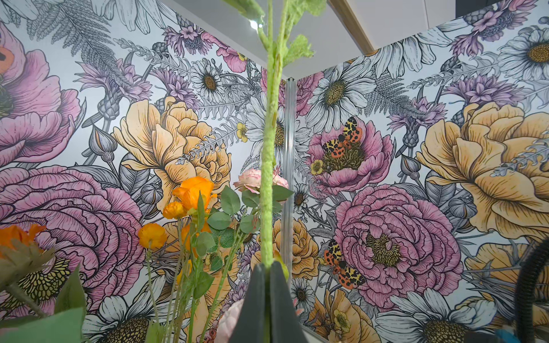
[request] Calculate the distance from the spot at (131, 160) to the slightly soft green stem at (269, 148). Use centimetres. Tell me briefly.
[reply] Roughly 49.0cm.
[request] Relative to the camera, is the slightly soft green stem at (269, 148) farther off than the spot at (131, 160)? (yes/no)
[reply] No.
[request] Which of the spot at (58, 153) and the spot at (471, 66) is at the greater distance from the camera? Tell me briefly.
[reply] The spot at (471, 66), by depth.
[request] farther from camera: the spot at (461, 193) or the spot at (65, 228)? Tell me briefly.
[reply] That would be the spot at (461, 193).
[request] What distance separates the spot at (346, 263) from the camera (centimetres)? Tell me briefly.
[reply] I'd estimate 68.1cm.
